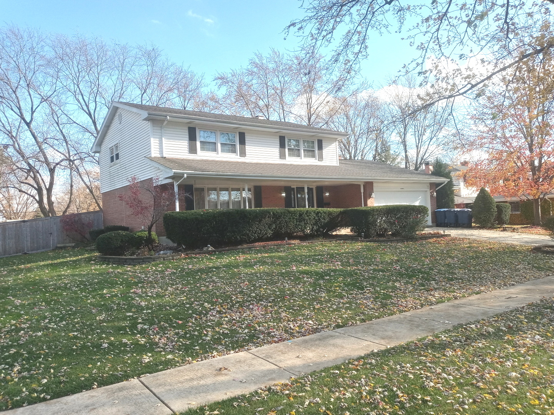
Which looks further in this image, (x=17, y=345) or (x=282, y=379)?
(x=17, y=345)

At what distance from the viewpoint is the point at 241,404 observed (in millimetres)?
3529

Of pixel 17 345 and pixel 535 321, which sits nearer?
pixel 17 345

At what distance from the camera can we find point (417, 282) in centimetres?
904

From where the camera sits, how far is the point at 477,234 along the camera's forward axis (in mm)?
18938

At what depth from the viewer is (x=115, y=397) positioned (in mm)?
3756

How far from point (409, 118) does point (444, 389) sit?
7.19 metres

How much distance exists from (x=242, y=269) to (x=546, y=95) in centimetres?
821

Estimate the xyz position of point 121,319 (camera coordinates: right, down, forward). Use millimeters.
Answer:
(-2451, 1770, 6199)

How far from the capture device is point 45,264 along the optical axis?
41.4ft

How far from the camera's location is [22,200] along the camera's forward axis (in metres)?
45.5

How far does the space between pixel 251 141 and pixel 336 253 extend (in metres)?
8.87

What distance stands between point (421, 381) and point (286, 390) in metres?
1.32

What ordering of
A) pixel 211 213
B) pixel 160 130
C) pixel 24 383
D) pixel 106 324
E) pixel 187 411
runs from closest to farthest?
pixel 187 411
pixel 24 383
pixel 106 324
pixel 211 213
pixel 160 130

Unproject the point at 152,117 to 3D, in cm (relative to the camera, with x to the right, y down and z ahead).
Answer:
(-515, -374, 1630)

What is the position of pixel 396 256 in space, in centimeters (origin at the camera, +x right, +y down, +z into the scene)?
(368, 150, 1212)

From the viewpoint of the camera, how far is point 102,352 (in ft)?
16.1

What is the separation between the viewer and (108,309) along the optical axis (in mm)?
6742

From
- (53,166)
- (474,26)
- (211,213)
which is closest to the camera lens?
(474,26)

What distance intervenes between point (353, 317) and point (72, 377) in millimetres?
4135

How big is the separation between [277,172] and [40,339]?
13.0 meters

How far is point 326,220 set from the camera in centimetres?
1639

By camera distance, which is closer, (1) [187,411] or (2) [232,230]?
(1) [187,411]
